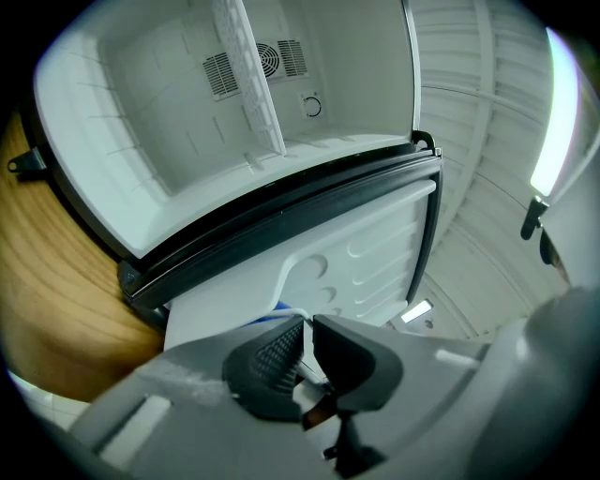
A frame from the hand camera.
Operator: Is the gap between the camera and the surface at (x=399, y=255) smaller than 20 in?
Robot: yes
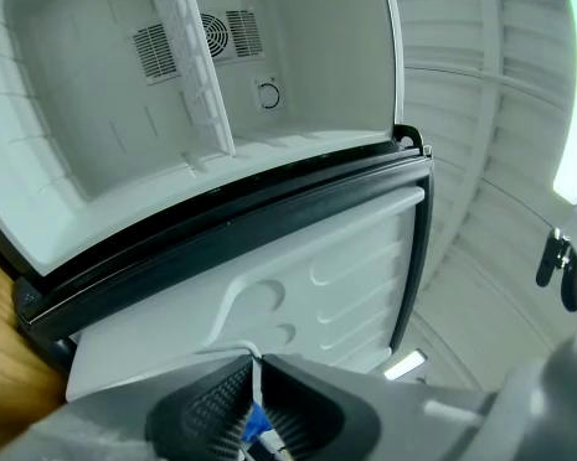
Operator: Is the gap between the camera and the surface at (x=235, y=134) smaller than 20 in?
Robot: yes
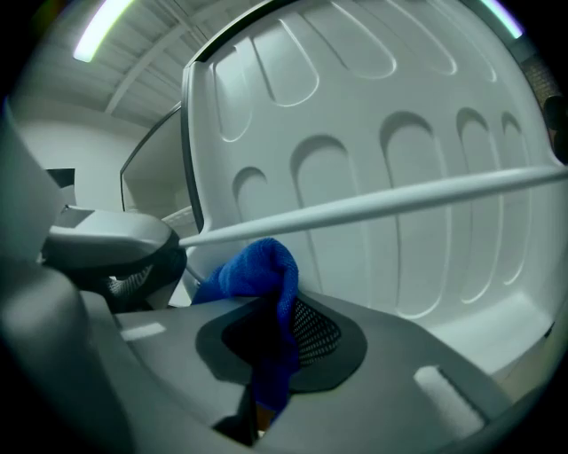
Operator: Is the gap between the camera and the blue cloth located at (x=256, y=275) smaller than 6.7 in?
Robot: yes
